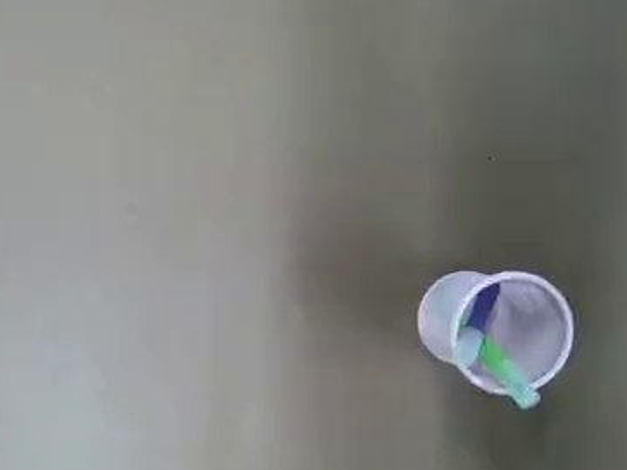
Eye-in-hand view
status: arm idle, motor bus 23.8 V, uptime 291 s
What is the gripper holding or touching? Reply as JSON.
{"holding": null, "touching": null}

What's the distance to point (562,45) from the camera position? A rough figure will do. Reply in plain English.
Point (562,45) has a depth from the camera of 61 cm.

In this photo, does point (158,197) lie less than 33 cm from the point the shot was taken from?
No

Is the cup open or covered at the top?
Open

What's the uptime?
291 s

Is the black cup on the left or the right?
On the right, but it's white or pale, not black.

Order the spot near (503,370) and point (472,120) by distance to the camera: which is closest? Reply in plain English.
Depth-wise, of the spot near (503,370) and point (472,120), the nearer is the spot near (503,370).

